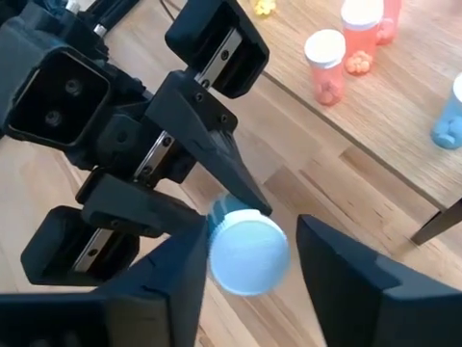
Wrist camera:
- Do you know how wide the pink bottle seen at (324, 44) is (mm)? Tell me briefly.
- The physical width of the pink bottle seen at (324, 44) comes out to 22 mm.
